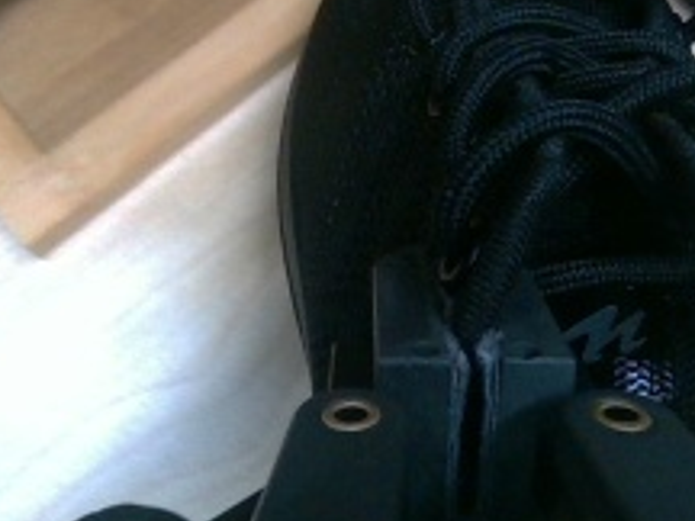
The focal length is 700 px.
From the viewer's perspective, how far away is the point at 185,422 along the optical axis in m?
0.19

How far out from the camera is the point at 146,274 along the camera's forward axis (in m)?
0.20

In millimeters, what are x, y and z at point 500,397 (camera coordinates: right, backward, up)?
(18, -80, -16)

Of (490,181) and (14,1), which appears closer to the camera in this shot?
(490,181)

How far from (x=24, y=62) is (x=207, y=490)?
0.474 feet

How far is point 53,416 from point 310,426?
0.15 m

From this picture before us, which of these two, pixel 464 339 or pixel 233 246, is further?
pixel 233 246

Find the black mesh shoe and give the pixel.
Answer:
[600, 139]

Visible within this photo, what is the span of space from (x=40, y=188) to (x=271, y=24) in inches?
3.33

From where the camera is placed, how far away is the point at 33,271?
20.8 centimetres

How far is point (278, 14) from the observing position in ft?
0.72

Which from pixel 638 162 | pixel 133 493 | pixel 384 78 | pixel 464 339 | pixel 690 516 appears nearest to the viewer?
pixel 690 516

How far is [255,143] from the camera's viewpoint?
21.7 cm

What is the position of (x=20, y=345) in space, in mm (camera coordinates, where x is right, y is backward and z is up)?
(-92, -201, -24)

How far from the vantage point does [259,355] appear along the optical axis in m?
0.20

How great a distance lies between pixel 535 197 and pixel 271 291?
11.7 centimetres

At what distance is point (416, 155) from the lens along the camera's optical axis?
0.14m

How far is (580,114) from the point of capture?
0.10m
